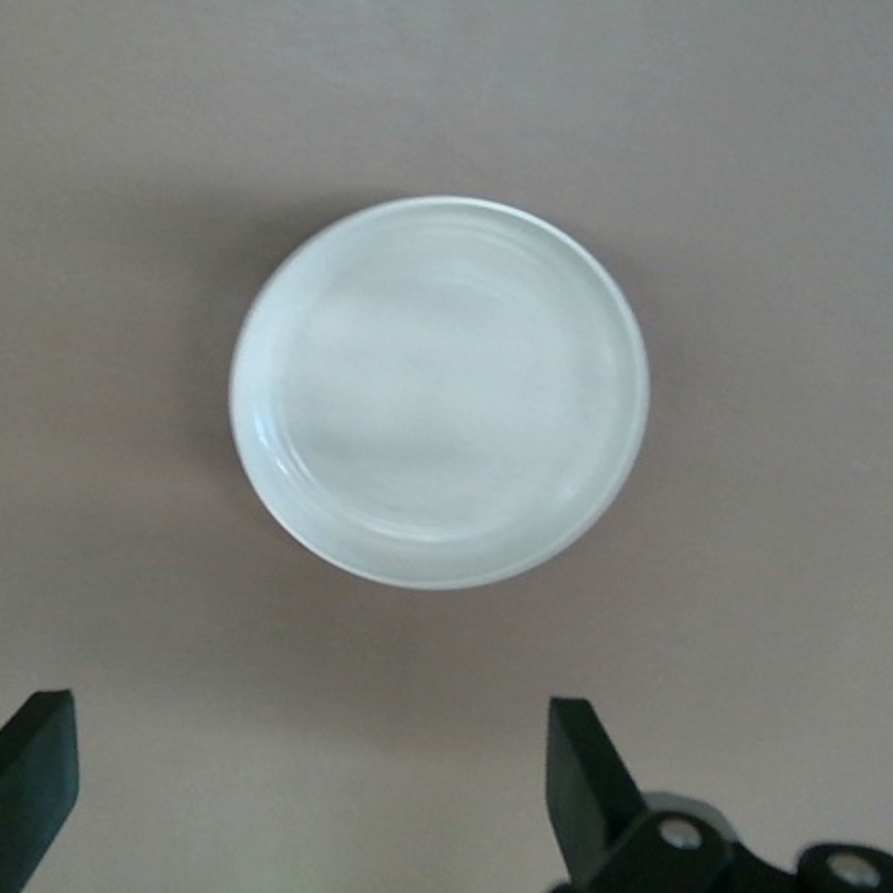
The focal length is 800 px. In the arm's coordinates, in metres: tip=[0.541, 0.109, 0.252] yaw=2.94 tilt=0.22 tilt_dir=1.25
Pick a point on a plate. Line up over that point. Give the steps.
Plate: pixel (438, 386)
Where the gripper would land: (357, 374)
Gap right in the image ≈ 0.040 m
Gap up in the image ≈ -0.007 m
Image right, in the arm's axes = (cos(yaw), sin(yaw)) = (cos(2.94), sin(2.94)) = (-0.980, 0.200)
Image up, in the arm's axes = (-sin(yaw), cos(yaw)) = (-0.200, -0.980)
Move = gap right × image right + gap up × image up = 0.040 × (-0.980, 0.200) + (-0.007) × (-0.200, -0.980) = (-0.038, 0.015) m
New position = tip + move = (0.541, 0.109) + (-0.038, 0.015) = (0.503, 0.124) m
Distance to move = √((-0.038)² + 0.015²) = 0.041 m
Lined up before the move (within 0.02 m)? 0.041 ≥ 0.02, so no
